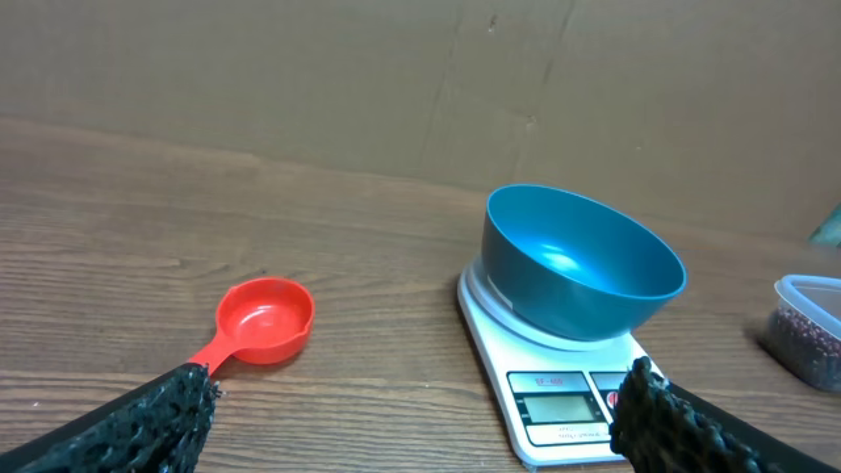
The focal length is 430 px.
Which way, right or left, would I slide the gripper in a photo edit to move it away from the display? left
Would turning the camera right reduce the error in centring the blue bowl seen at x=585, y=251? yes
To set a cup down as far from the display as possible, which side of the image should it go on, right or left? left
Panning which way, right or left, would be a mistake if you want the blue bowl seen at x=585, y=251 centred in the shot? left
